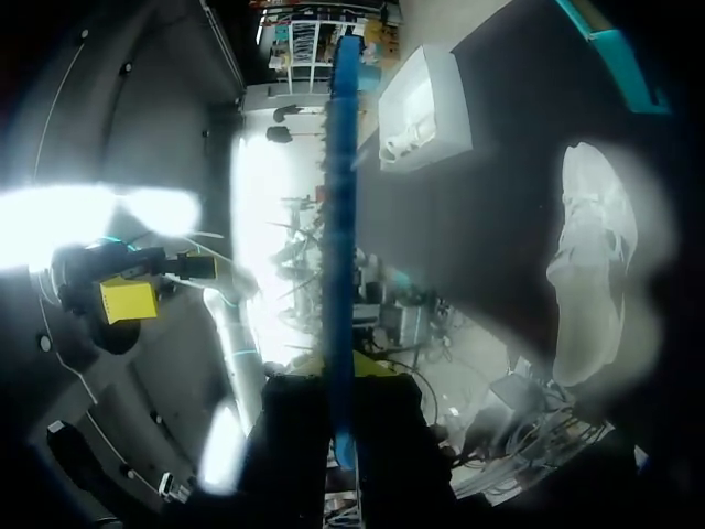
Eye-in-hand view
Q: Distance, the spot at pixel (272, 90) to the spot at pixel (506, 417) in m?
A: 6.08 metres.
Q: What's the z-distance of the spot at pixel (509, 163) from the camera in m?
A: 0.32 metres.
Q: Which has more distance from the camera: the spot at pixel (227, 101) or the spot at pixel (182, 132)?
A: The spot at pixel (227, 101).
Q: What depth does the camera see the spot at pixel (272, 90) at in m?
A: 3.91 metres.
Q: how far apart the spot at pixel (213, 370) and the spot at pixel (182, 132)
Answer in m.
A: 4.53 metres.
